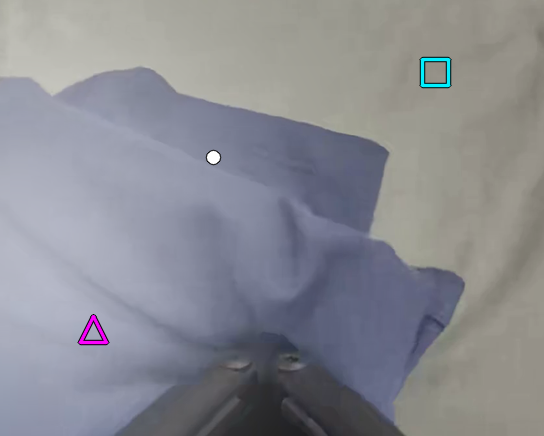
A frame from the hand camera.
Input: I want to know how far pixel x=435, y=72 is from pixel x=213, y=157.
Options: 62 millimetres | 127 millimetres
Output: 127 millimetres
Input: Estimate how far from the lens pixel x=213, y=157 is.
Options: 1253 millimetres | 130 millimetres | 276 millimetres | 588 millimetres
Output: 130 millimetres
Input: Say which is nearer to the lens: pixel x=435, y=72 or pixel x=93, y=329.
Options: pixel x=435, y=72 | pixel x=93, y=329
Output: pixel x=93, y=329
